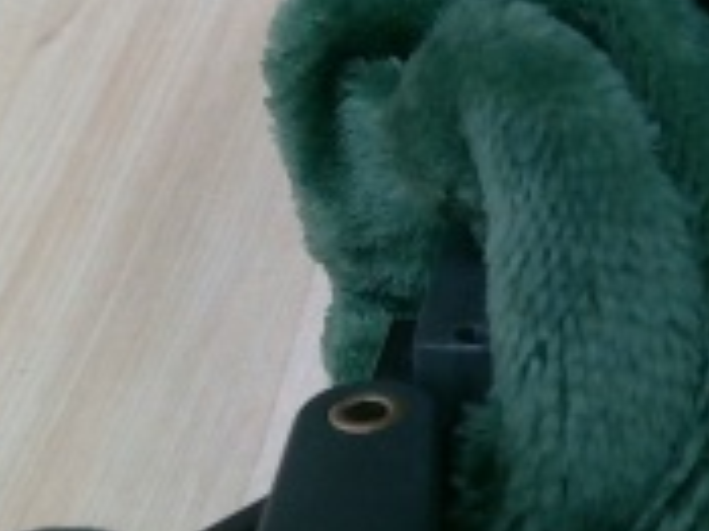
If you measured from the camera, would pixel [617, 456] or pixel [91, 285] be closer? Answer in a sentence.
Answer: Of pixel [91, 285] and pixel [617, 456], the one nearer the lens is pixel [617, 456].
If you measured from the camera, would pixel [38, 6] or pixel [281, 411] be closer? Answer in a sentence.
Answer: Of pixel [281, 411] and pixel [38, 6], the one nearer the lens is pixel [281, 411].
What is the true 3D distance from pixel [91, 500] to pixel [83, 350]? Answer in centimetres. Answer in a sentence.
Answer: The vector from pixel [91, 500] to pixel [83, 350] has a length of 3.8 cm.
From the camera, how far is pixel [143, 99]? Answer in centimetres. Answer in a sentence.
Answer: The range from the camera to pixel [143, 99] is 24.9 cm.
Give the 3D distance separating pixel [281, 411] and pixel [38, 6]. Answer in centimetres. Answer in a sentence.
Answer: From pixel [281, 411] to pixel [38, 6] it is 13.3 cm.
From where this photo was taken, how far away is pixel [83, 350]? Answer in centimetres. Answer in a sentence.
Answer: Relative to the camera, pixel [83, 350] sits at a depth of 24.6 cm.
